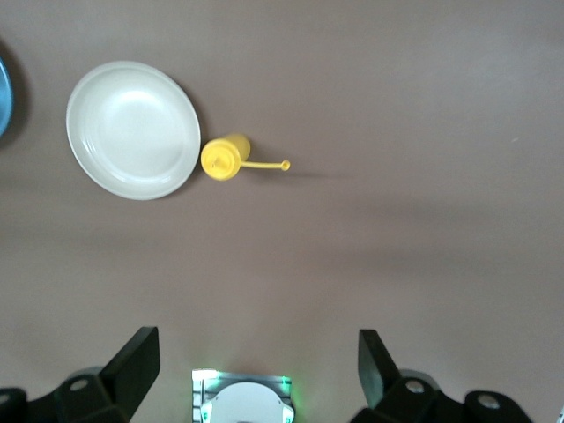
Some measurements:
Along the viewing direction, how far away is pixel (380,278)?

23.8 inches

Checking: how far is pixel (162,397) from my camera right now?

26.9 inches

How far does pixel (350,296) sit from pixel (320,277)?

2.7 inches

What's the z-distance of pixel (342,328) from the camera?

25.0 inches

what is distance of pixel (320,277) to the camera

23.7 inches

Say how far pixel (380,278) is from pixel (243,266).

9.5 inches

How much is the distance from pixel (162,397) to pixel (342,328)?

15.4 inches

